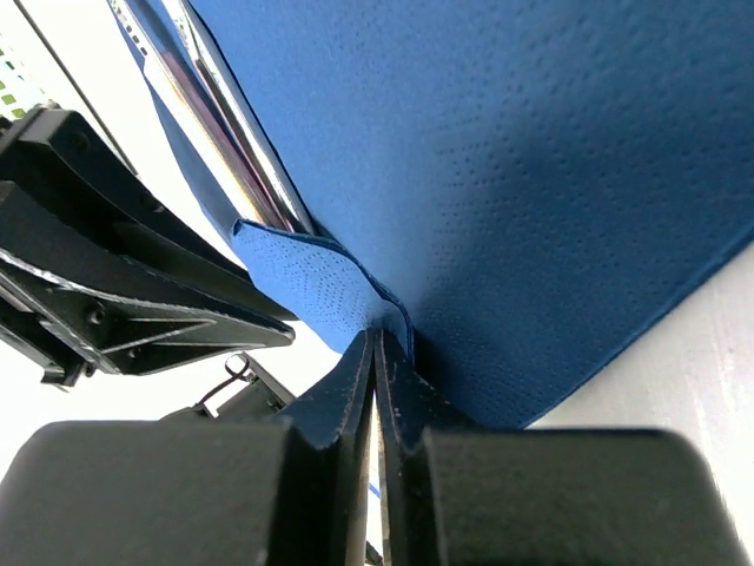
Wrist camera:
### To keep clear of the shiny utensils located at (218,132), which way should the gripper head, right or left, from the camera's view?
Right.

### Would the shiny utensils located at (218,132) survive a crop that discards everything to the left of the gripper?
No.

